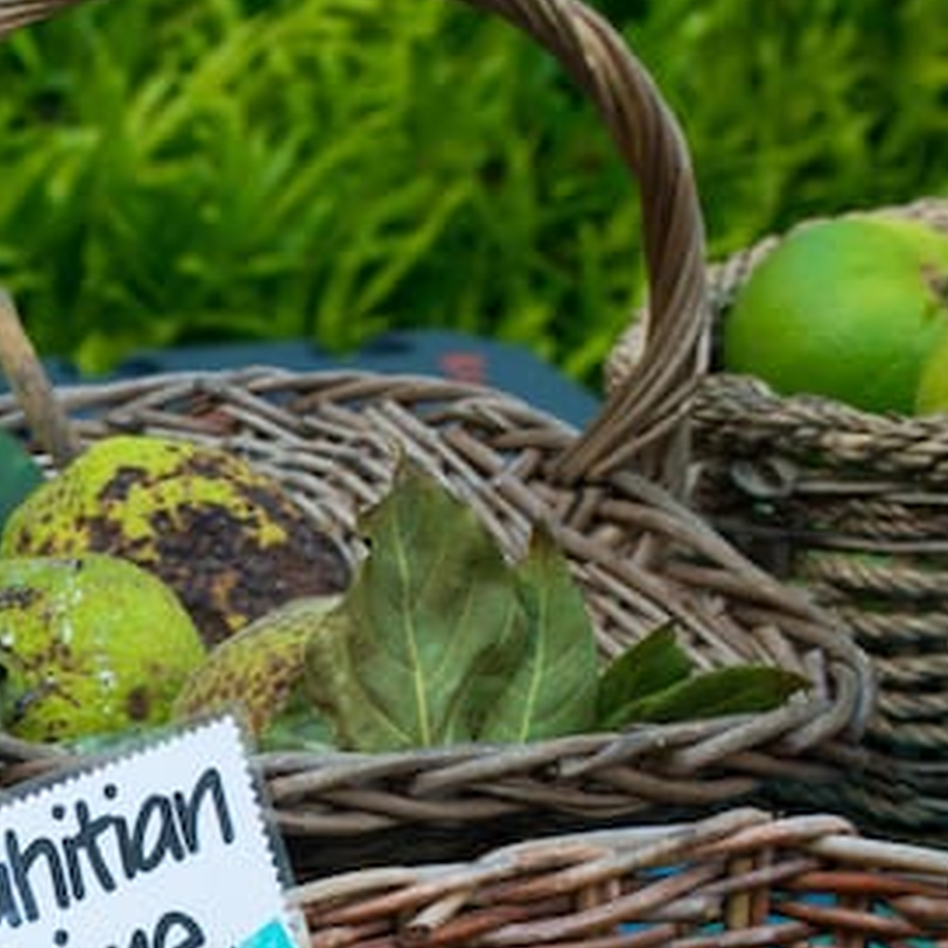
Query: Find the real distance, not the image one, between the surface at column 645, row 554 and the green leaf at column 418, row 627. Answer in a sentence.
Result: The distance is about 0.26 m.
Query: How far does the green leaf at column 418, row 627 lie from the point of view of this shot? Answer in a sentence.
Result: The camera is 1.49 m from the green leaf at column 418, row 627.
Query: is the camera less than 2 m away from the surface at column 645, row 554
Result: yes
